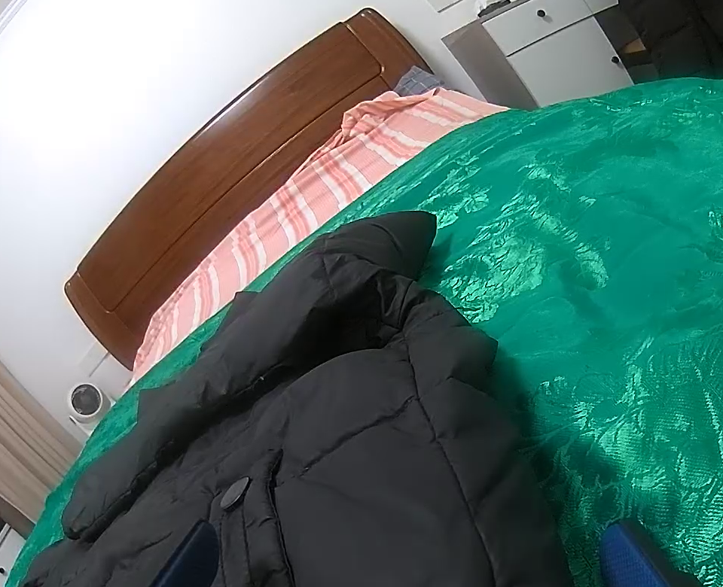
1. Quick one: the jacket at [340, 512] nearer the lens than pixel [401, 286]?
Yep
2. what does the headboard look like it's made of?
brown polished wood
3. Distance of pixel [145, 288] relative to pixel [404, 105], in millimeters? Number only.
1188
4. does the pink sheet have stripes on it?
yes, it does
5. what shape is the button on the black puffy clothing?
round
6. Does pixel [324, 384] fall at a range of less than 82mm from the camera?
Nope
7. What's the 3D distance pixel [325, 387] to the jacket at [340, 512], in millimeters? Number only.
58
